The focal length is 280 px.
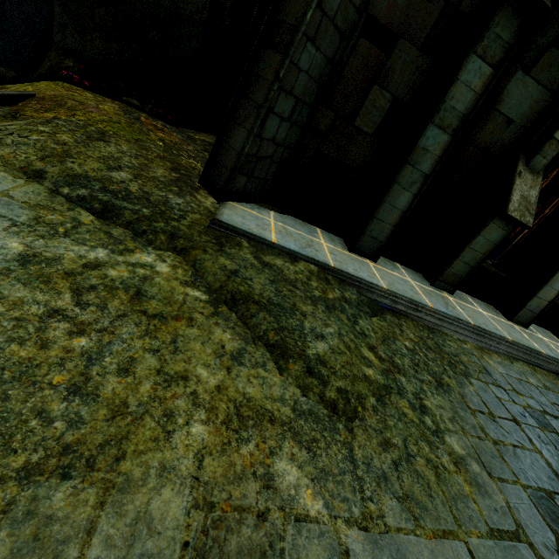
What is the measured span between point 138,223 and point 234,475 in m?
3.08

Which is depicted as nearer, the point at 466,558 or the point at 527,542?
the point at 466,558

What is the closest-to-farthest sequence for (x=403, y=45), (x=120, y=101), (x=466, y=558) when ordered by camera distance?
(x=466, y=558) < (x=403, y=45) < (x=120, y=101)

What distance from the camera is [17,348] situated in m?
1.88

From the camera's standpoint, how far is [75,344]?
208 centimetres

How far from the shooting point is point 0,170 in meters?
3.31

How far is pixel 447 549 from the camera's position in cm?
209

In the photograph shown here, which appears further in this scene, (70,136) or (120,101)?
(120,101)

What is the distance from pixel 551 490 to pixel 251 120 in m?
6.16

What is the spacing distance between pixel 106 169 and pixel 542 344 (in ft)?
32.5

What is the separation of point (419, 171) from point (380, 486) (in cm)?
509

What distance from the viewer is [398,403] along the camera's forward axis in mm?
3160

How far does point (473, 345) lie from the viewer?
5578mm

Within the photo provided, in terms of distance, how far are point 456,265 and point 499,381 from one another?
255 cm

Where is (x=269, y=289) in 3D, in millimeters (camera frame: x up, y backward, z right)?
(-132, -3660, -132)

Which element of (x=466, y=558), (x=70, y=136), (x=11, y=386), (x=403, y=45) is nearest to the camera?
(x=11, y=386)

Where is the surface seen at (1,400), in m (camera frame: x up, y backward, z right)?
(-0.71, -1.63, -1.62)

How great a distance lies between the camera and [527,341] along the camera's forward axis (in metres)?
6.44

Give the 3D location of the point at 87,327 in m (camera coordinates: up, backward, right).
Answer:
(-0.39, -2.24, -1.53)

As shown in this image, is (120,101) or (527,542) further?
(120,101)

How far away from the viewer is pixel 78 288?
8.11 ft

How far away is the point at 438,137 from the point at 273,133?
9.71ft

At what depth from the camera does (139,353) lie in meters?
2.25
